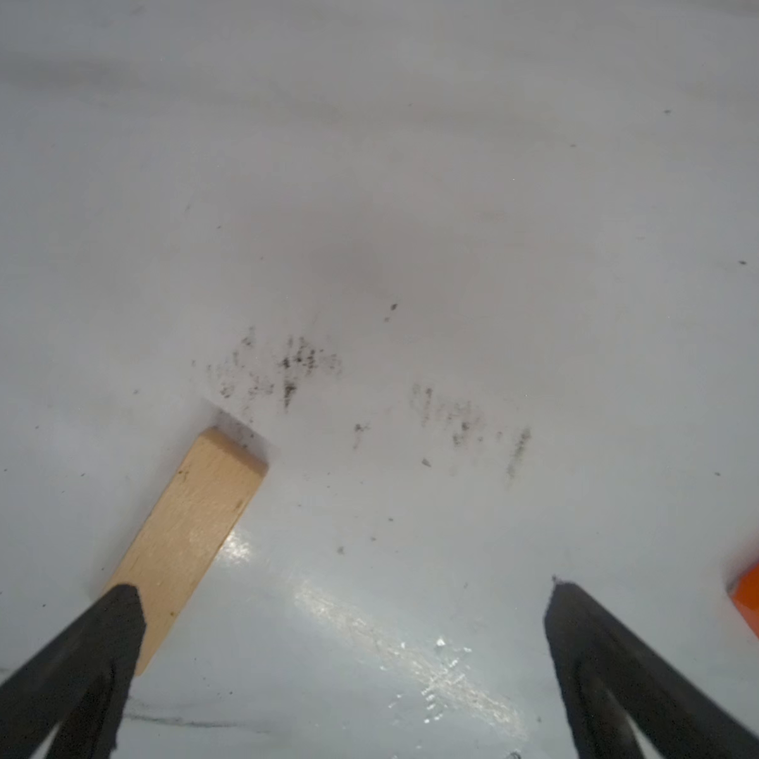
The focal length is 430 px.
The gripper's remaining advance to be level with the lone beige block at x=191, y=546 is 5.3 centimeters.
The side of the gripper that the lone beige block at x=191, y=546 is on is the left.
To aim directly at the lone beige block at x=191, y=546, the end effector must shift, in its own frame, down.
